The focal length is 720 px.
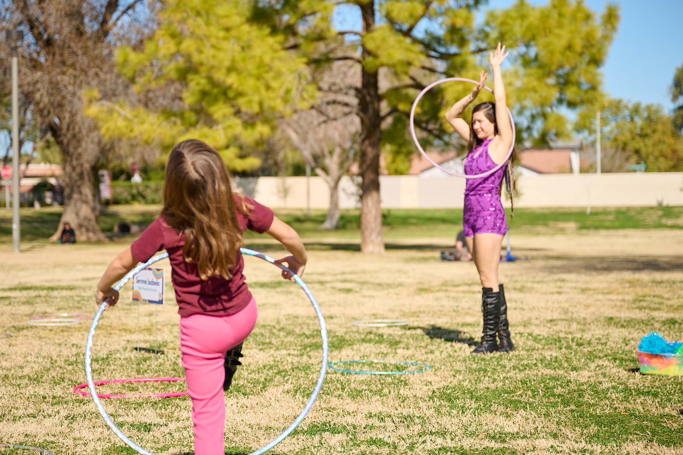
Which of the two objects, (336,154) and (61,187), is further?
(61,187)

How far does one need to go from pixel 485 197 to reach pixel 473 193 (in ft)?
0.39

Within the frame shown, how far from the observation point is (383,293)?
11536 millimetres

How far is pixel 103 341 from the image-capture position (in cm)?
729

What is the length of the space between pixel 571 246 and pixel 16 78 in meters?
17.5

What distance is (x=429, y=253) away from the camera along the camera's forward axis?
68.9ft

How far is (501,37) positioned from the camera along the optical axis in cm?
1808

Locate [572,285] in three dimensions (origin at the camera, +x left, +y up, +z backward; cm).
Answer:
(-390, -98, -1221)

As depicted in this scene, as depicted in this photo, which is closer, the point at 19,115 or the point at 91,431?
the point at 91,431

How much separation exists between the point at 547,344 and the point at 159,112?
1601cm

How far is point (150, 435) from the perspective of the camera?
4.26 metres

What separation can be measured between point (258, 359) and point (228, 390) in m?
1.12

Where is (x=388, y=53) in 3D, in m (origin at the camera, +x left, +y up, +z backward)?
(-1.15, 4.23, -17.35)

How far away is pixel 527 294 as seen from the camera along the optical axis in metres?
11.0

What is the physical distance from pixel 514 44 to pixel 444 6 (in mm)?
2024

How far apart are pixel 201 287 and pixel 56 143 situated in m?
24.7

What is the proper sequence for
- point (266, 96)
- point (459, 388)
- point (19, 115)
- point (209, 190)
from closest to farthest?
point (209, 190) → point (459, 388) → point (266, 96) → point (19, 115)

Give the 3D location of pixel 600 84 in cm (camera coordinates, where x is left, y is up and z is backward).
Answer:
(-647, 359, -1803)

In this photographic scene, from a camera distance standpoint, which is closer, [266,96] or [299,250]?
[299,250]

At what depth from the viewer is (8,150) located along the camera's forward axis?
41086mm

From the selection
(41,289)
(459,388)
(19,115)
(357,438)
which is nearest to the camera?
(357,438)

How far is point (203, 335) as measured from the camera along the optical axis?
312 centimetres

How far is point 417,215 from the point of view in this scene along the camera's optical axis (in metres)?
43.8
